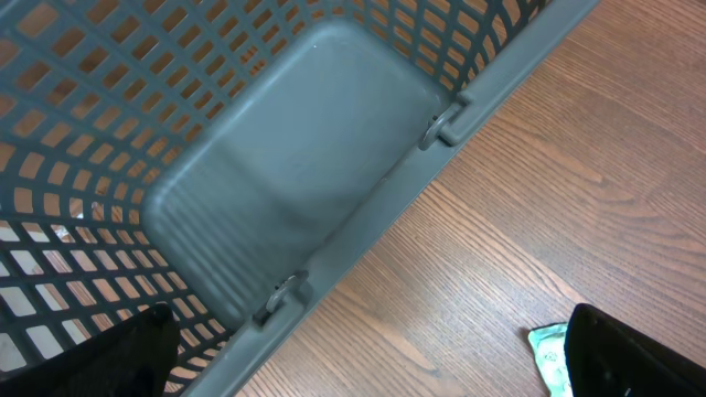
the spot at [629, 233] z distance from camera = 0.389 m
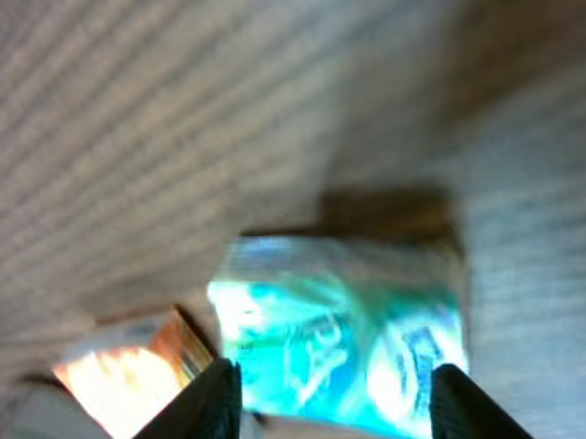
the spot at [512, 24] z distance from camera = 0.095 m
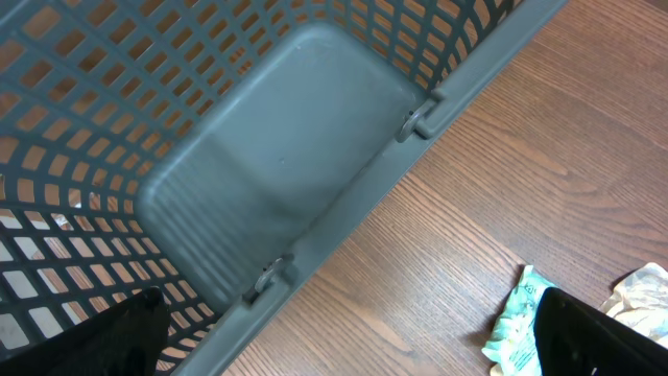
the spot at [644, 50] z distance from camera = 0.429 m
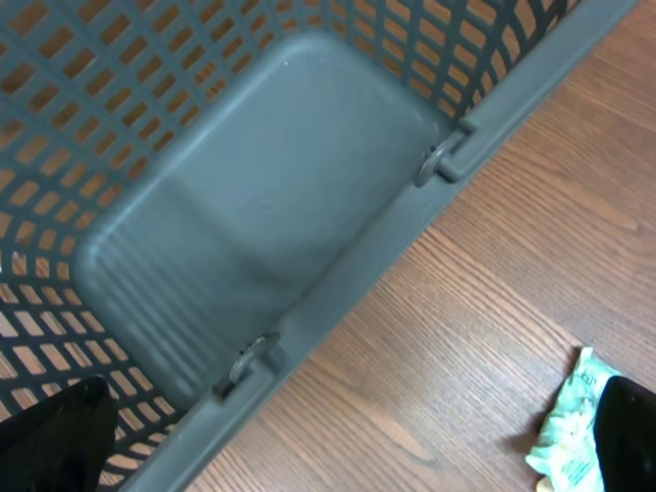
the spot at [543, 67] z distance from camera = 0.152 m
